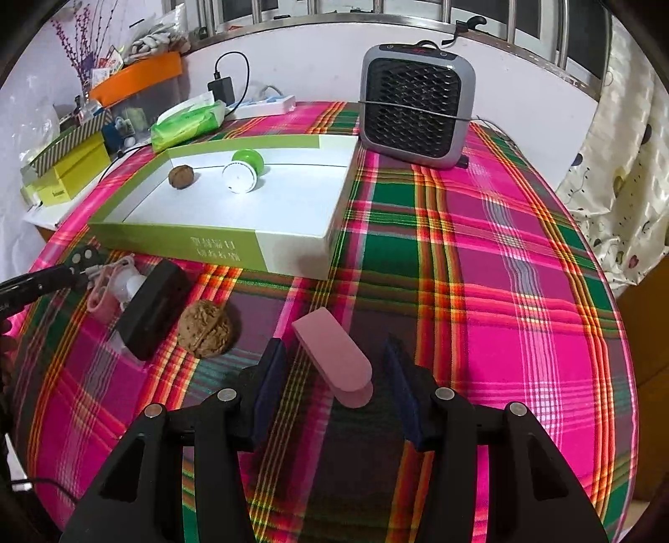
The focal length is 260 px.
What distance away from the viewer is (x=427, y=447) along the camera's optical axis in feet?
0.204

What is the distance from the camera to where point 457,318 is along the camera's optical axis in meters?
0.135

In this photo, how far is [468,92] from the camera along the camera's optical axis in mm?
165

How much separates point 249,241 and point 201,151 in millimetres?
198

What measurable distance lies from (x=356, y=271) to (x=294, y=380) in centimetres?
7.5

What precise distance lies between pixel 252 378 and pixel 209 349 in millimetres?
38

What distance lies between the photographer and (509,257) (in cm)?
16.3

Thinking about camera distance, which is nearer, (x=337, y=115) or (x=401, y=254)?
(x=401, y=254)

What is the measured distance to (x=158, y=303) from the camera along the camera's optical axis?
0.120 meters

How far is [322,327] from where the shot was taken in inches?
4.50

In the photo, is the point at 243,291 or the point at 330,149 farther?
the point at 330,149

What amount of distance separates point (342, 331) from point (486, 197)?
0.679 feet

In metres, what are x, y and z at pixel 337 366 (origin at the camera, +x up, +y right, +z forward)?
(-0.035, 0.002, 0.101)

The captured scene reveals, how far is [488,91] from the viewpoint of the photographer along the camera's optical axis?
0.348 metres

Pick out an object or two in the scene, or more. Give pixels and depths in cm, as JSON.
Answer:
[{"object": "plaid table", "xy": [481, 251], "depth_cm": 16.8}, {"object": "green-and-white round gadget", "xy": [243, 171], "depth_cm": 19.8}, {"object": "grey heater", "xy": [418, 107], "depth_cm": 19.4}, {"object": "black box", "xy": [153, 307], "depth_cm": 11.8}, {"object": "pink clip", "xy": [335, 361], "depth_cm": 10.2}, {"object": "green-walled white tray", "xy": [218, 247], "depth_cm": 14.5}]

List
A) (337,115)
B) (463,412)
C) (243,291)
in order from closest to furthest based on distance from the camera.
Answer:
(463,412), (243,291), (337,115)

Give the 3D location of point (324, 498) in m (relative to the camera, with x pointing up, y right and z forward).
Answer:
(-0.094, -0.003, 0.081)

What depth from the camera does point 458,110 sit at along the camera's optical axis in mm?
179
